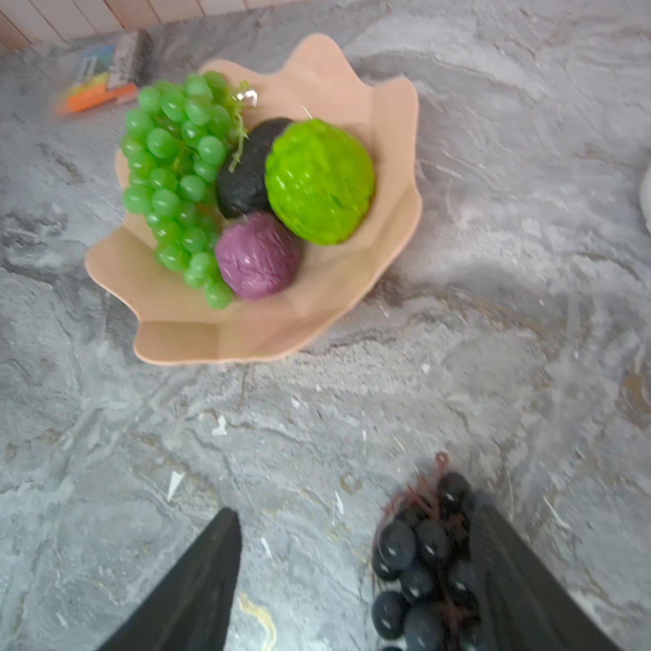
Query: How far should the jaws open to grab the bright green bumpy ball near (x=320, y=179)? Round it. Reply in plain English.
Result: The bright green bumpy ball near (x=320, y=179) is approximately 3 in in width.
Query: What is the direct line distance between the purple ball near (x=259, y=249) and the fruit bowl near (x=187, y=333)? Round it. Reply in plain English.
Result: The distance from the purple ball near (x=259, y=249) to the fruit bowl near (x=187, y=333) is 3 in.
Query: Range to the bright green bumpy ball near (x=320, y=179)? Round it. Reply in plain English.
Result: The camera's distance to the bright green bumpy ball near (x=320, y=179) comes out to 9 in.
